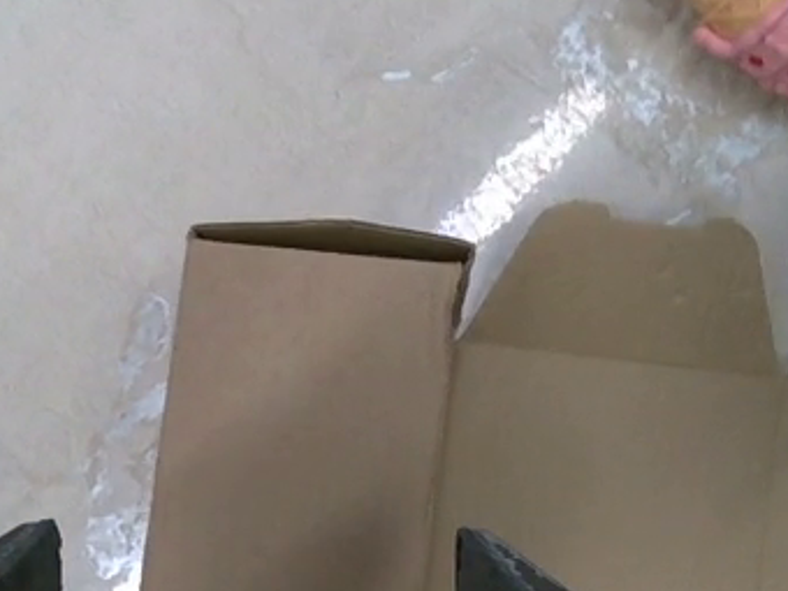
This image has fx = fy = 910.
Input: Assuming grippers parked at each side edge of the image and the closer one picks things up, will the left gripper pick up the box near column 782, row 524?
Output: No.
Input: Moving sideways, through which edge could the box near column 782, row 524 leave the frame only after the longer trip: left or right?
Output: Left.
